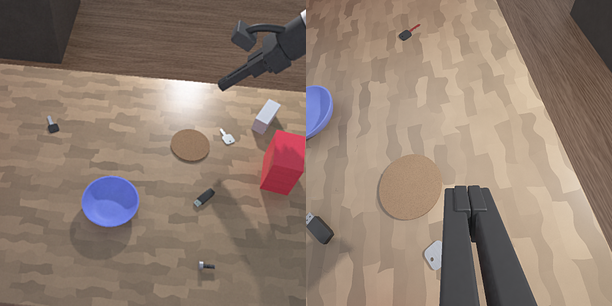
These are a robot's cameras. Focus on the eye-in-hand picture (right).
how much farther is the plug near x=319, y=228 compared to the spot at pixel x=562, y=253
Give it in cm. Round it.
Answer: 4
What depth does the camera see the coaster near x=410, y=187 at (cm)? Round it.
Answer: 22
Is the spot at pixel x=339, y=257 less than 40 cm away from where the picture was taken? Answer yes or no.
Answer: yes
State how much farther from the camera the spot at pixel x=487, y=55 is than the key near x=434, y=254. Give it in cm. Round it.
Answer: 10
